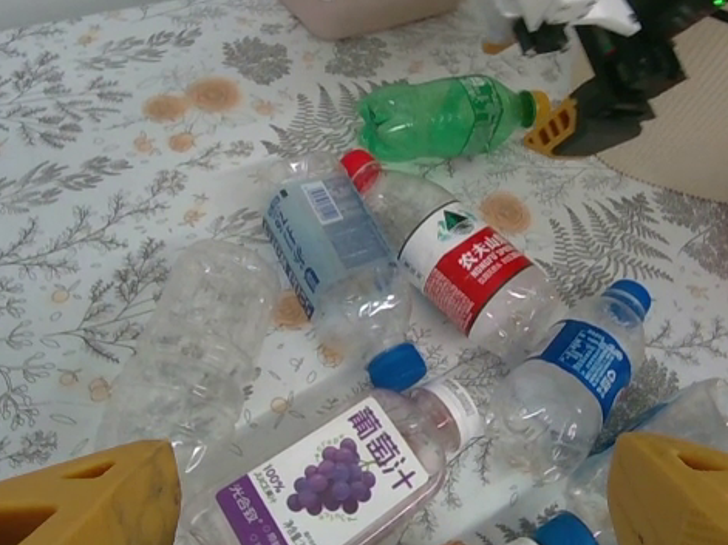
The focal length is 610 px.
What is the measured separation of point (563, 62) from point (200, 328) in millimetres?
459

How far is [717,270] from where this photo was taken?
482 mm

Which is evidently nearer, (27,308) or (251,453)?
(251,453)

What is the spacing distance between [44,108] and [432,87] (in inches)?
11.37

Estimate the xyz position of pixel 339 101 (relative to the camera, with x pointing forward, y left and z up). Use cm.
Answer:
(50.9, 2.1, 14.5)

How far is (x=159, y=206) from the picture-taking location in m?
0.421

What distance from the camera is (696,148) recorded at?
46.0cm

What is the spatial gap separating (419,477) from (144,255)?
0.224 meters

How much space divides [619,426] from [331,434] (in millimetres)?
196

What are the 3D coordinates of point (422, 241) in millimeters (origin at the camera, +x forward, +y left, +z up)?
(375, -37, 19)

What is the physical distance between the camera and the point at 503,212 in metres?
0.474

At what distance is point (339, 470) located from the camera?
0.307m

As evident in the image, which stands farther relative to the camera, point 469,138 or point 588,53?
point 469,138

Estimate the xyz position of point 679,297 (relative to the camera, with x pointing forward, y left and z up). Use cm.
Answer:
(45.9, -24.2, -1.9)

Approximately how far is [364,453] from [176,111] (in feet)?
0.998

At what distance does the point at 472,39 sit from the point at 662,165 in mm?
225

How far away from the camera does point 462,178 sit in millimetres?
487

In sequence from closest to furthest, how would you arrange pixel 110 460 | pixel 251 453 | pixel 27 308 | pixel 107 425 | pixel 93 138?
pixel 110 460, pixel 107 425, pixel 251 453, pixel 27 308, pixel 93 138

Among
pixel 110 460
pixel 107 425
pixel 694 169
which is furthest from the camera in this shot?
pixel 694 169

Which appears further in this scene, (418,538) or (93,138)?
(93,138)

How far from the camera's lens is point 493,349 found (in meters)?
0.365

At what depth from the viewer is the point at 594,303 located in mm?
394

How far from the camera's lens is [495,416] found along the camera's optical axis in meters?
0.340
